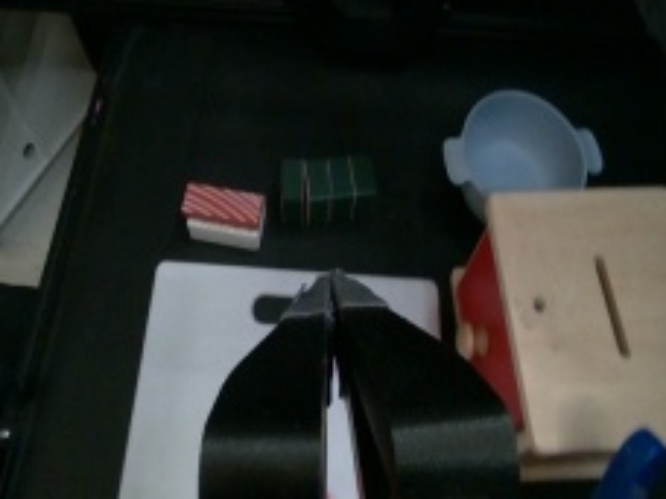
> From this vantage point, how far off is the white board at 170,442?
About 38.1 cm.
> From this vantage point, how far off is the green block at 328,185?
About 44.4 cm.
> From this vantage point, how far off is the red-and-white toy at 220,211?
About 43.5 cm.
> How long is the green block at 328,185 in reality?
9.3 cm.
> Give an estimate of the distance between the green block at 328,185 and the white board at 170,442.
22.4 cm
